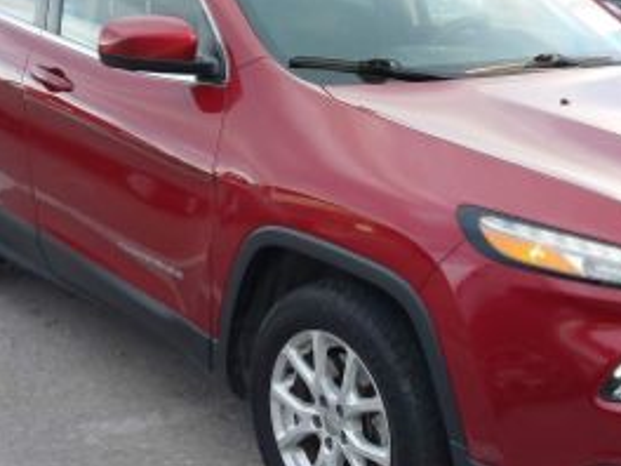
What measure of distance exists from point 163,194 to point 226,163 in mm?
330

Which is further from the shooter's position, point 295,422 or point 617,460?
point 295,422

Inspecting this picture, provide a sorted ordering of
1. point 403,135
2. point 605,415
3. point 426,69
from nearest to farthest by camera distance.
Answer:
1. point 605,415
2. point 403,135
3. point 426,69

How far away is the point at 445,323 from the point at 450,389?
6.2 inches

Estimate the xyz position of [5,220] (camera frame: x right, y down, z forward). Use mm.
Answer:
(-1150, -47, 4428)

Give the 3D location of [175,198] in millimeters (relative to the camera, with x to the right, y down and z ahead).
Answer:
(-397, -99, 3436)

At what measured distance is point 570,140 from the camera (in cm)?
292

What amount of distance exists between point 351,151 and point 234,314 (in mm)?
652

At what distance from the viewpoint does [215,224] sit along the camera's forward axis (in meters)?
3.29

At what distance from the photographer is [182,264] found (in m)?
3.47

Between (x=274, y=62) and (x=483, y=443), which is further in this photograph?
(x=274, y=62)

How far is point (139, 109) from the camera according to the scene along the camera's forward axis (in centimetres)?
357

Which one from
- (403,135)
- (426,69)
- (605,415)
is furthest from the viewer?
(426,69)

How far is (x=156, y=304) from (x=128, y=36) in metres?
0.87

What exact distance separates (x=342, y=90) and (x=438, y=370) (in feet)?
2.90

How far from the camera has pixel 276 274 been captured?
327 cm

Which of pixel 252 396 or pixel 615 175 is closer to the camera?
pixel 615 175

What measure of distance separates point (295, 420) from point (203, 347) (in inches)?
17.3

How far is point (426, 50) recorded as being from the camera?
3578 mm

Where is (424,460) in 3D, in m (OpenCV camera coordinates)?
(0.28, 0.55, 2.79)

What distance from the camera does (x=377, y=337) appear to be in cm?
282

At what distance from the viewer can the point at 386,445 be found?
288cm

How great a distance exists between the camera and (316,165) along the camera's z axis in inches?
118
